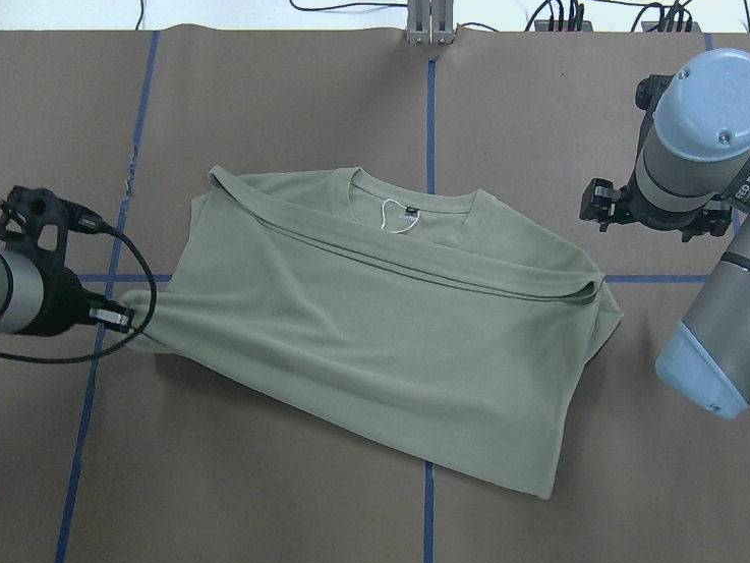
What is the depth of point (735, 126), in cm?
49.0
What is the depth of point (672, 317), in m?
0.889
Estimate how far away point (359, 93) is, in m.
0.998
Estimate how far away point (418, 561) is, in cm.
77.8
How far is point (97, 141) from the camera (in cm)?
97.0
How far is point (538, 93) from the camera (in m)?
1.006
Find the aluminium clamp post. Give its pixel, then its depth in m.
(429, 19), 0.990 m
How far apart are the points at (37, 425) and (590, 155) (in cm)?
77.4
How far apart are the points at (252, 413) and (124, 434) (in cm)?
14.8
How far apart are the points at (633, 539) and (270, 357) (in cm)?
46.0
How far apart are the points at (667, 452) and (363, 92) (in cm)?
63.4
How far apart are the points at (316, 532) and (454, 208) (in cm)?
44.2
